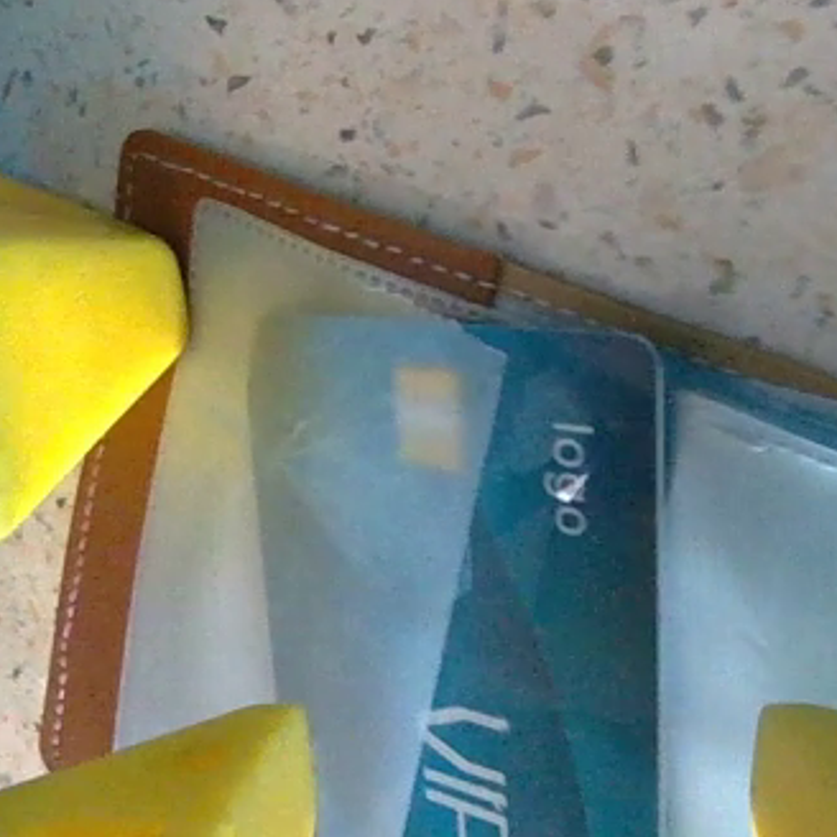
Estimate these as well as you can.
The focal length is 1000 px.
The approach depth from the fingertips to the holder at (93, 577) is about 2.2 in.
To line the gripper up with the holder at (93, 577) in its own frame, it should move 2.6 in left and 0.9 in down.
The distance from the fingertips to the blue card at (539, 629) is 0.9 in.
